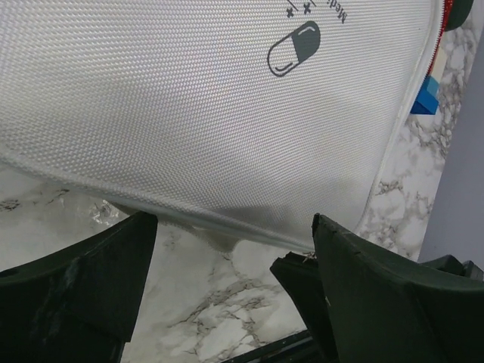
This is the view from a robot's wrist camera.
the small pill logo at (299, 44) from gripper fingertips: 4 inches
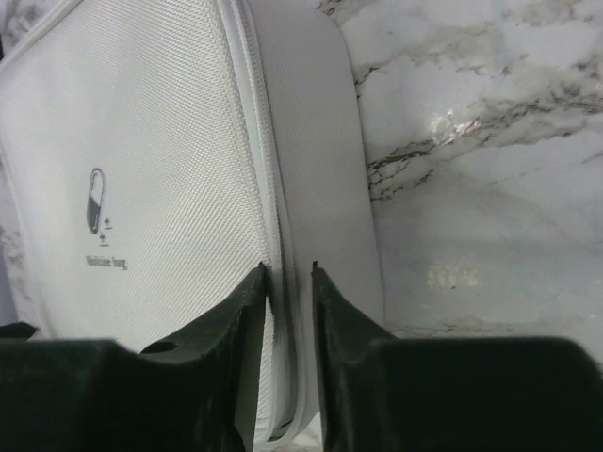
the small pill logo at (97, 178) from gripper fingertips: 5 inches
